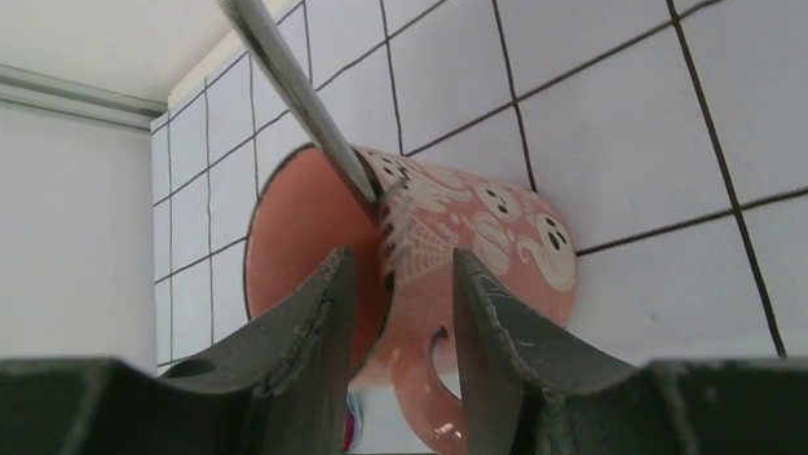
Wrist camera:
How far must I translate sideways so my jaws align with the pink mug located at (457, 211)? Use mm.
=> Right: 18 millimetres
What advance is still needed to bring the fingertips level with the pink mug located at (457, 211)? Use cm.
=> 3.7 centimetres
